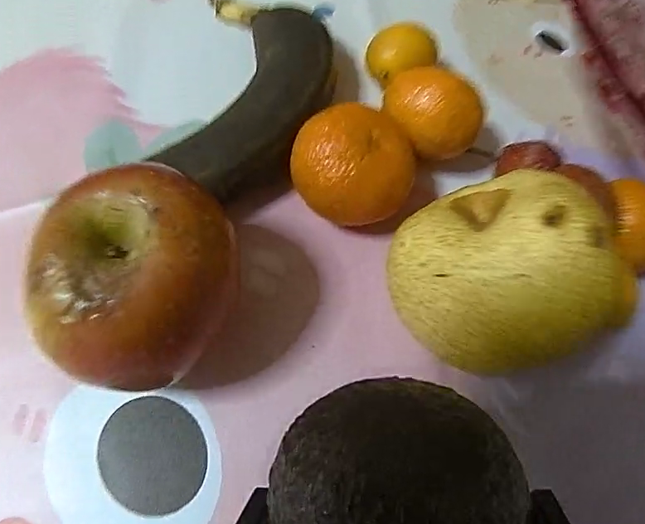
### Estimate the camera's range to the spot at (62, 302). A rough figure will do. Write numbers in words.
One hundred twenty millimetres

### what's the real distance the spot at (17, 512) to the spot at (377, 404)
A rough figure will do. Write numbers in words.
One hundred fifty-one millimetres

### Is the spot at (274, 293) in excess of 100 millimetres from the lens?
Yes

### From the camera, how far is the spot at (371, 413)? A rough figure will do. Write numbers in words.
Eighty-nine millimetres

### Which one is deeper in the image, the spot at (312, 16) or the spot at (377, 404)?
The spot at (312, 16)

### I need to know which of the spot at (17, 512) and the spot at (136, 119) is farther from the camera.
The spot at (136, 119)

